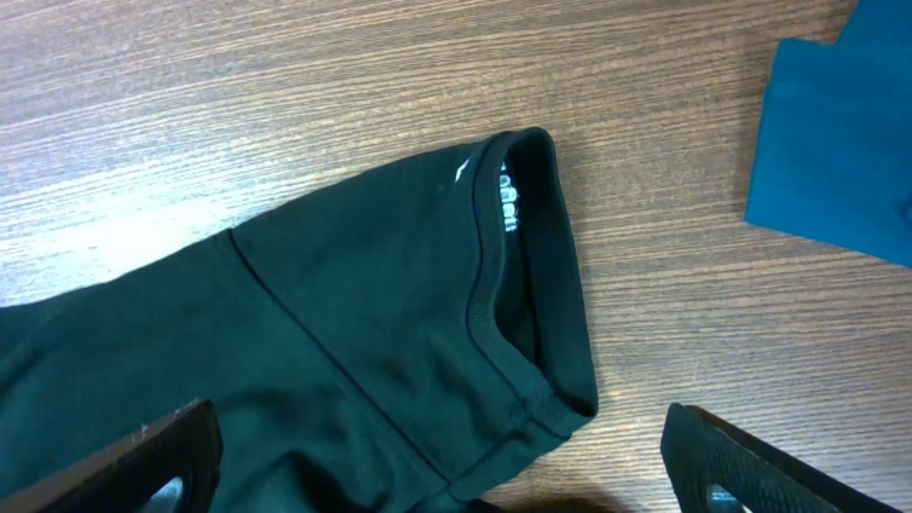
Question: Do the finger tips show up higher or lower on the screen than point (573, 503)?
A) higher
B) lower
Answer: A) higher

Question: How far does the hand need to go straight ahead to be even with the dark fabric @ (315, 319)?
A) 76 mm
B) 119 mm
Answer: B) 119 mm

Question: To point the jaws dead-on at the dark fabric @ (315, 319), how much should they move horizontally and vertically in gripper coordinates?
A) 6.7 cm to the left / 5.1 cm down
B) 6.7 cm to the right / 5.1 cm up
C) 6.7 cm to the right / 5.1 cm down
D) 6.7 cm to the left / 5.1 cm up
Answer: A) 6.7 cm to the left / 5.1 cm down

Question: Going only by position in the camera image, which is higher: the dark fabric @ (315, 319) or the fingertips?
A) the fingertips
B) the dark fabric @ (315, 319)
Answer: B) the dark fabric @ (315, 319)

